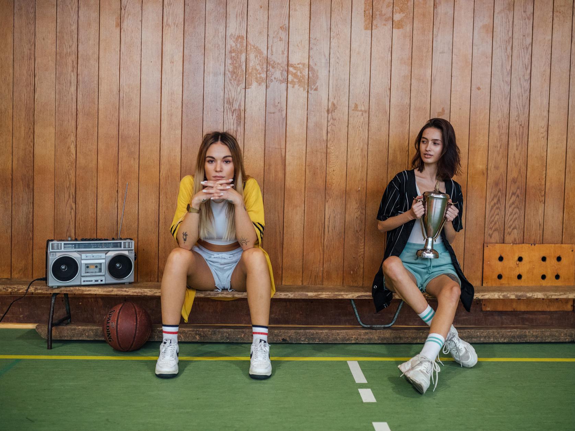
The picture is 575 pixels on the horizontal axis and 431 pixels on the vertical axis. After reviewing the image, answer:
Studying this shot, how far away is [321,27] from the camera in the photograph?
3.14 metres

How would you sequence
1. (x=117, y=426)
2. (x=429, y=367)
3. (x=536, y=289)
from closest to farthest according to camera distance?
(x=117, y=426) → (x=429, y=367) → (x=536, y=289)

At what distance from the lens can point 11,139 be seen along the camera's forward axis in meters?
3.16

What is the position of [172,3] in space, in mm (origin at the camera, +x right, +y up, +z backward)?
(-737, 1356, -3125)

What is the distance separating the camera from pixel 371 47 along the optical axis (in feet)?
10.3

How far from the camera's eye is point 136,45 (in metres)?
3.14

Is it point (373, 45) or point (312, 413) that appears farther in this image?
point (373, 45)

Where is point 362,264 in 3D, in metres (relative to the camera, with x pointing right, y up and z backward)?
(0.51, -0.33, -3.24)

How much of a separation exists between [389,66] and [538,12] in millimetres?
1065

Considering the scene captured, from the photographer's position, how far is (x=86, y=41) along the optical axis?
313 centimetres

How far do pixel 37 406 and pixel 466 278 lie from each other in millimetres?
2287

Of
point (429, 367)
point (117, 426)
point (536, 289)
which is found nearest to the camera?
point (117, 426)

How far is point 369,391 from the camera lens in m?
2.18

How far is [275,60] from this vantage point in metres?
3.14

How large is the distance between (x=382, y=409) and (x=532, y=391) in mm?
761

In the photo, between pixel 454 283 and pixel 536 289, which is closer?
pixel 454 283

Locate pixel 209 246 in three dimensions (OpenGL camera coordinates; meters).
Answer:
(-0.43, -0.17, -2.69)

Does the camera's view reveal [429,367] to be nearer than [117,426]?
No

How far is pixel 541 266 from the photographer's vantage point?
3.25 m

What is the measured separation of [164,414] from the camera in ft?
6.36

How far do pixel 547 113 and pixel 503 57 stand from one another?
0.48 m

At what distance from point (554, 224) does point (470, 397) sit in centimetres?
168

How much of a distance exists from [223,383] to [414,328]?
4.33 feet
